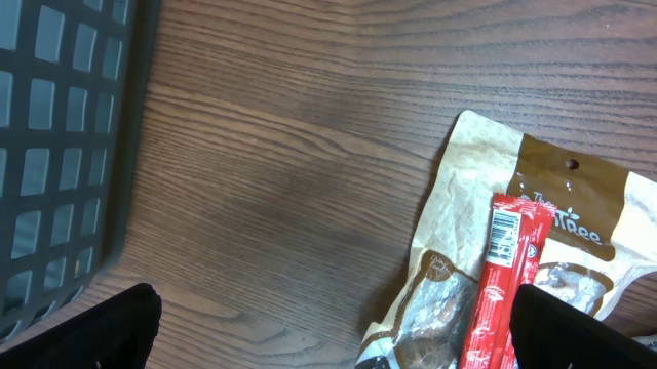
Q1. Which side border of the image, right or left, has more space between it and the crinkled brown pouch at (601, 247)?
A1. left

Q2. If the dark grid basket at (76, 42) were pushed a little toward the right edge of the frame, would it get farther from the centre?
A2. no

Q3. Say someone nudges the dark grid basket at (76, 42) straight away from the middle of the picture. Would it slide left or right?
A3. left

